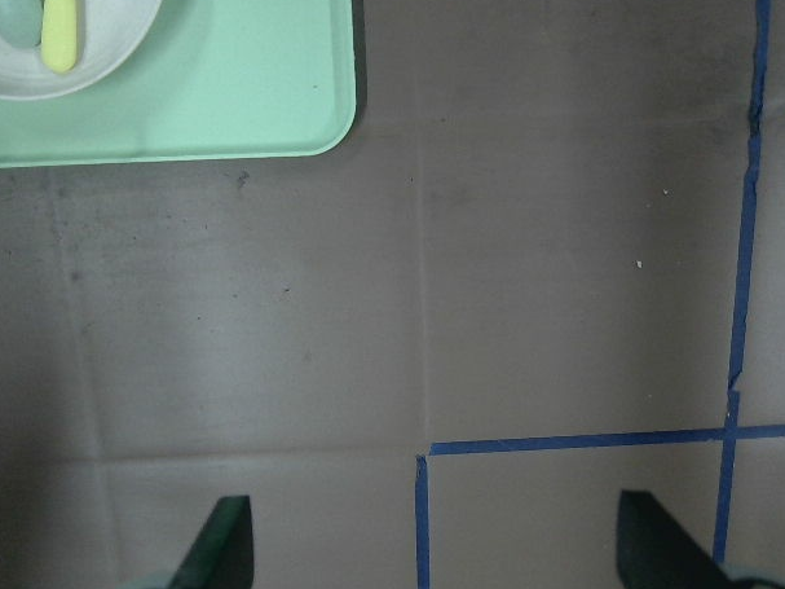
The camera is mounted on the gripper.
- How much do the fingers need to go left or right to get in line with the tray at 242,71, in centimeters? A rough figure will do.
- 11 cm to the left
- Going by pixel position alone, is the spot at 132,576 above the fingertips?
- no
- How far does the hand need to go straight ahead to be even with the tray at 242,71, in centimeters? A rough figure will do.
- 25 cm
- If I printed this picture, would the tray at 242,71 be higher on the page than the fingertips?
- yes
